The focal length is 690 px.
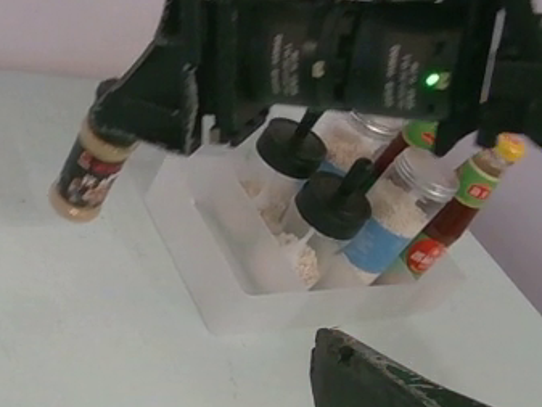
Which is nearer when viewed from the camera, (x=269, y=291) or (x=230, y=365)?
(x=230, y=365)

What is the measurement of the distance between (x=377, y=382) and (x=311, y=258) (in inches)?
21.23

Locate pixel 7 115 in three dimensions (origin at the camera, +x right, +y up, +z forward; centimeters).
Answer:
(-26.2, 9.0, 66.2)

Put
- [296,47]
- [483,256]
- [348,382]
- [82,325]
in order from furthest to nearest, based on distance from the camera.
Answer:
[483,256], [82,325], [296,47], [348,382]

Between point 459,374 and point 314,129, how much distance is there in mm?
280

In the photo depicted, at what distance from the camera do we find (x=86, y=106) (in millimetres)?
737

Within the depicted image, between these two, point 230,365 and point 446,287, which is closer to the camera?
point 230,365

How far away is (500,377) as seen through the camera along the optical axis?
756mm

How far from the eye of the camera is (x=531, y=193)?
3.198 feet

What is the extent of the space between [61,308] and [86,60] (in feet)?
1.133

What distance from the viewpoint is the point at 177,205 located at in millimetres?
646

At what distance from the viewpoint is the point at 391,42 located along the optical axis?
34.4 cm

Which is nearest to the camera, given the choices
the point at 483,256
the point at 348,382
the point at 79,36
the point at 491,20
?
the point at 348,382

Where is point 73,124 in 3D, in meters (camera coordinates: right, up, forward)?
(-0.205, 0.083, 0.705)

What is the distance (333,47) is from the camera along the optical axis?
354mm

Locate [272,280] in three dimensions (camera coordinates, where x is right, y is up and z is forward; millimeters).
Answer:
(-1, -71, 644)

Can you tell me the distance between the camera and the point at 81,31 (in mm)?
741

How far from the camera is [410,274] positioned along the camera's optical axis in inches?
29.10

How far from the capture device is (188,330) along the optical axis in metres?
0.577

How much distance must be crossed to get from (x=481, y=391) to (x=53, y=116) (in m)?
0.508

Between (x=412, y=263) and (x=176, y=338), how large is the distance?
27.4 centimetres

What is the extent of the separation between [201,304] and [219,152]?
0.160 metres

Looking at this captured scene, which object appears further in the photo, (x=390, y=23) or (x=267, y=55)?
(x=267, y=55)
